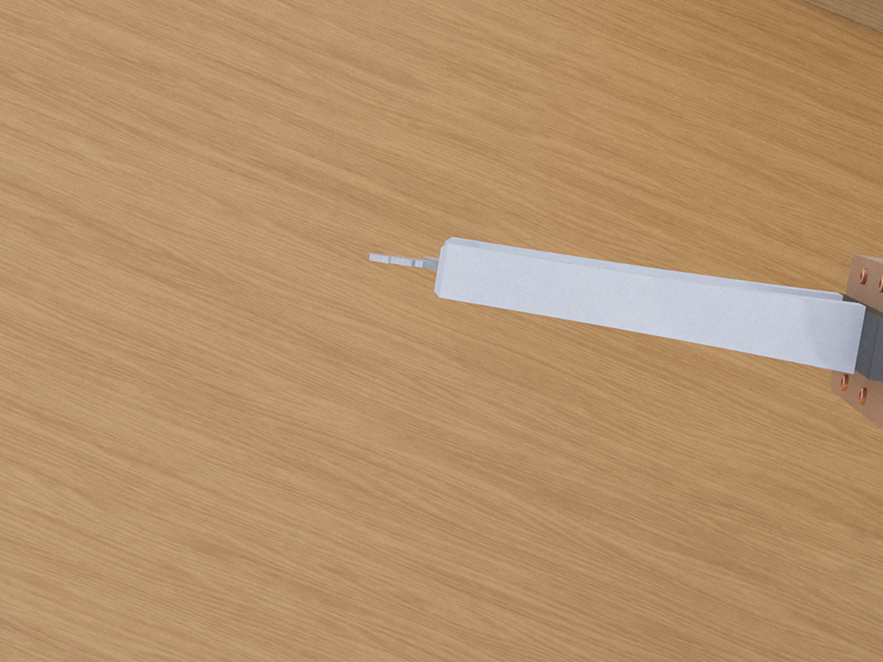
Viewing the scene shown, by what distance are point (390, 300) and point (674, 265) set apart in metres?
0.323

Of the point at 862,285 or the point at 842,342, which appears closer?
the point at 842,342

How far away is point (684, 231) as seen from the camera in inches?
91.12

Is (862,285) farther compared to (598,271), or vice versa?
(862,285)

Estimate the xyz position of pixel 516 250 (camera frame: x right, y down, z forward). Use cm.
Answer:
(2.2, -2.4, 65.1)

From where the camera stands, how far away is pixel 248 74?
2291mm

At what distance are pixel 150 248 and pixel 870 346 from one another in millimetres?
1559

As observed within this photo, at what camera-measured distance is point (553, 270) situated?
0.613 metres

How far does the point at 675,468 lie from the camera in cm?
209.6

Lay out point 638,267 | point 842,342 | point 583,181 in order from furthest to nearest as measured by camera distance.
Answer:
point 583,181 > point 638,267 > point 842,342

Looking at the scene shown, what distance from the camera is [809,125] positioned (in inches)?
97.79

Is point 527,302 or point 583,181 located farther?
point 583,181

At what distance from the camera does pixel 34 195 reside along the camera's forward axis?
210.2 centimetres

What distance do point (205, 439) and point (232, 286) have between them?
7.42 inches

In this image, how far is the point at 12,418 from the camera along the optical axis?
1.926m

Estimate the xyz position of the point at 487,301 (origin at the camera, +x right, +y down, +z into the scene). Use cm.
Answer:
(1.3, -0.8, 61.5)

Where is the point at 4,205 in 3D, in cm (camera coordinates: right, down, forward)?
(-41.2, -11.8, 208.3)

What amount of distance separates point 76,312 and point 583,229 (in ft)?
1.807

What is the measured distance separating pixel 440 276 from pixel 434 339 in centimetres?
150.3

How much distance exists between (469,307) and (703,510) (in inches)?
11.96

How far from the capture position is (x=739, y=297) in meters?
0.609

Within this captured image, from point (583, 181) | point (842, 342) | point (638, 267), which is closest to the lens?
point (842, 342)

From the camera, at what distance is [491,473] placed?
2031 mm
